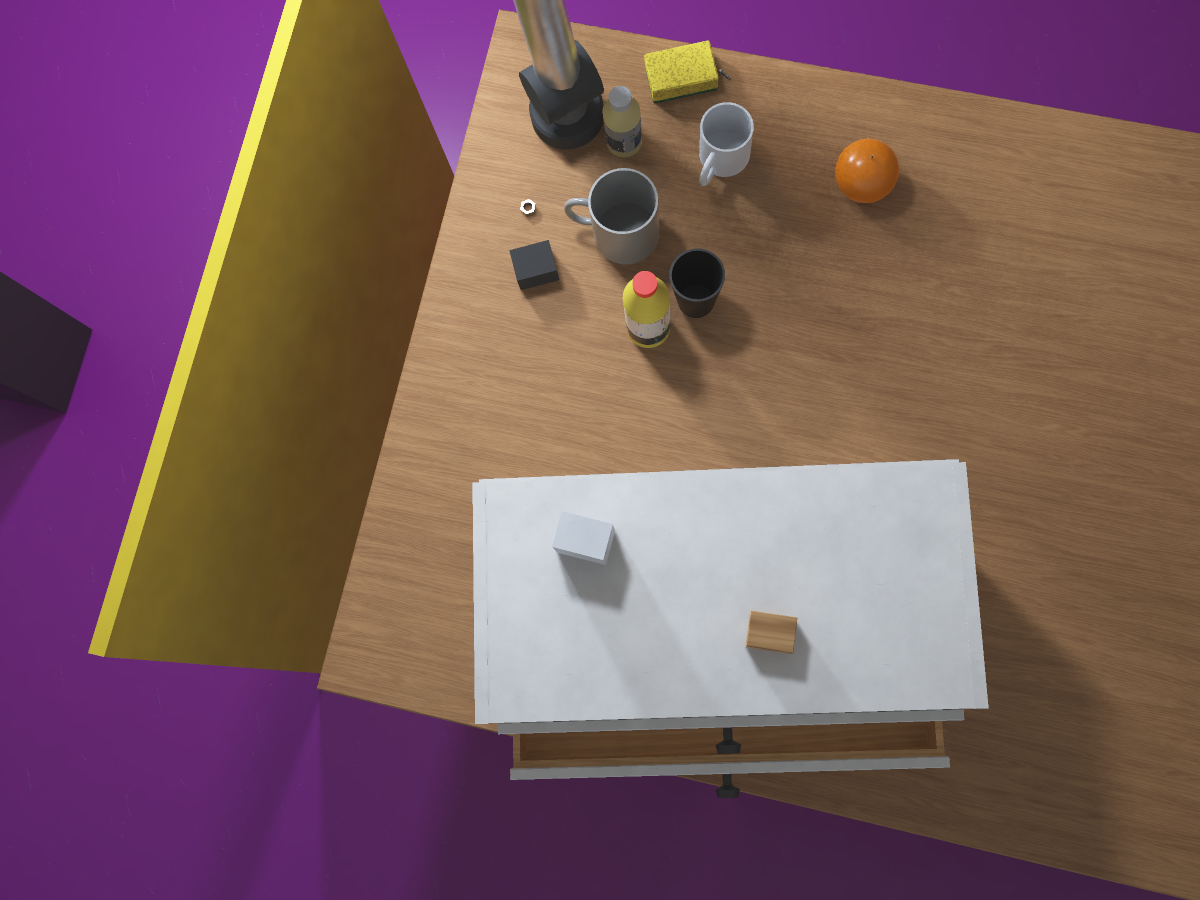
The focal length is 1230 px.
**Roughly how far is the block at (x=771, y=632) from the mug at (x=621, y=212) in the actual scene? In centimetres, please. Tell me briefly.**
69 centimetres or so.

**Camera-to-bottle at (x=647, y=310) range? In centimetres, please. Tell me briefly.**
Close to 153 centimetres.

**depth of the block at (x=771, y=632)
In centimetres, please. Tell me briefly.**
Looks like 126 centimetres.

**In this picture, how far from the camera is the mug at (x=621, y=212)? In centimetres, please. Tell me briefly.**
Roughly 170 centimetres.

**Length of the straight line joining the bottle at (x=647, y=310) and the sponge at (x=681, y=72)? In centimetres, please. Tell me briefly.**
roughly 39 centimetres

